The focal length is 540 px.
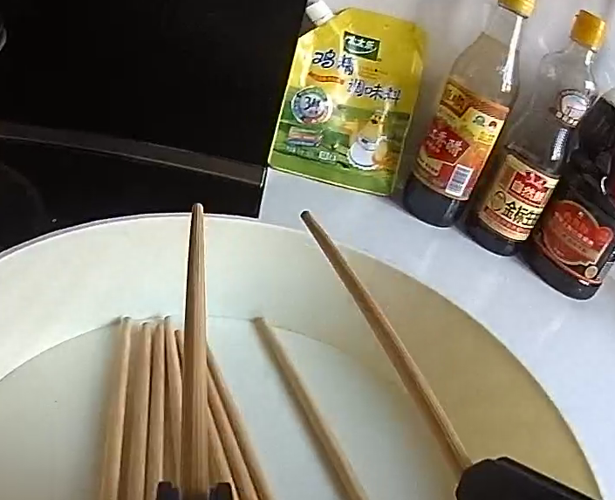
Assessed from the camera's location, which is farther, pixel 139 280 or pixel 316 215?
pixel 316 215

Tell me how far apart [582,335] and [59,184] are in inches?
19.03

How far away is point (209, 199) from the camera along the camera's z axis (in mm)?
438

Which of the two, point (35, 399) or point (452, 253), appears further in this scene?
point (452, 253)

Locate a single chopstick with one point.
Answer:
[195,321]

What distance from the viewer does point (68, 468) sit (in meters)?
0.18

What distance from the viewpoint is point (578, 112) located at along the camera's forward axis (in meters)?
0.44

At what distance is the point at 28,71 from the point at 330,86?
27.7cm

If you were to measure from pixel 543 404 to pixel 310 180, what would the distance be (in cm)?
34.0

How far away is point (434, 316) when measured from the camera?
0.860ft

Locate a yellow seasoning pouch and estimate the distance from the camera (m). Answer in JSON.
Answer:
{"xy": [346, 101], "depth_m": 0.502}

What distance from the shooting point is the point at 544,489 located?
0.396 feet

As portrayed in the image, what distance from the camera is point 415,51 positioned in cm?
49.5

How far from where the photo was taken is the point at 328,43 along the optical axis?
1.584ft

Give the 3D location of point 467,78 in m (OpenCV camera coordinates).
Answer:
(0.148, -0.159, 0.455)

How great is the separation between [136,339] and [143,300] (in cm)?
2.0

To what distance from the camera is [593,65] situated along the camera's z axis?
1.579 feet

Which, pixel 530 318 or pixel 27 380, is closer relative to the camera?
pixel 27 380

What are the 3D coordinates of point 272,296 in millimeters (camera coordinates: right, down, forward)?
(-18, 24, 278)
